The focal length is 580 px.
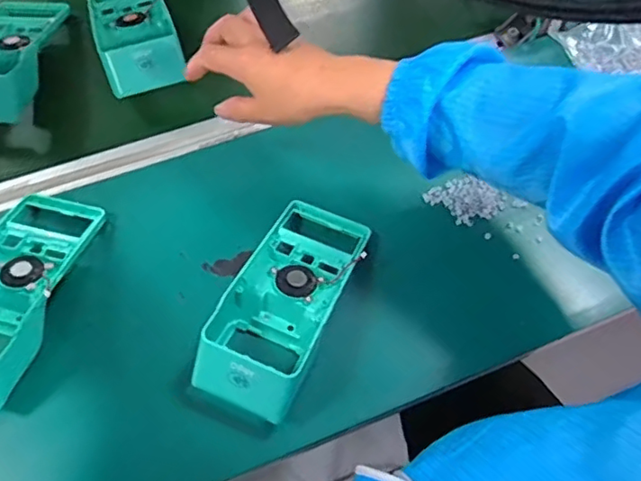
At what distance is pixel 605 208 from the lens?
35.9 cm

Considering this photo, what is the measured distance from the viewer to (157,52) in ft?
1.928

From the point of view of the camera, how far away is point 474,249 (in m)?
0.530

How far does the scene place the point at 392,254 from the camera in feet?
1.749

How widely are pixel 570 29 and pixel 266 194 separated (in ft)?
1.273

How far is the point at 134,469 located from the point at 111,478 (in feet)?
0.061

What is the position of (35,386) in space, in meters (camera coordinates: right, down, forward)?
(-0.233, 0.119, 0.471)

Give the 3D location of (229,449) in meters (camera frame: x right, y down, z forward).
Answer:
(-0.071, 0.163, 0.450)

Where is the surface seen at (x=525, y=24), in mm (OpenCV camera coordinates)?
(229, -241, 646)

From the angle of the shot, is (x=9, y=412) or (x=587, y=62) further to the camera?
(x=587, y=62)

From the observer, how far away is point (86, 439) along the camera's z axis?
46.6cm

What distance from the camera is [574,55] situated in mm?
627

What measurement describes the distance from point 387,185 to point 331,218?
0.069 metres

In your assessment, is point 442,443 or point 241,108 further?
point 241,108

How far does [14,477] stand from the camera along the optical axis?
44.0cm

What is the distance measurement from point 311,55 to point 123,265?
25.2 centimetres

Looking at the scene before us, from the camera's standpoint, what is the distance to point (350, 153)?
560 mm

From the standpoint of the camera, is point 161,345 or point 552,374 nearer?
point 161,345

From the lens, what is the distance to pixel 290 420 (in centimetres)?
45.3

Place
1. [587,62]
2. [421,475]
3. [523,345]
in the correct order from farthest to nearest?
[587,62]
[523,345]
[421,475]

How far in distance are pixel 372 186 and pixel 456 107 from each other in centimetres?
17.0

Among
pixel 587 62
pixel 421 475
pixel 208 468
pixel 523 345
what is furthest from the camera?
pixel 587 62

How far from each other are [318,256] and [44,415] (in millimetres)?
257
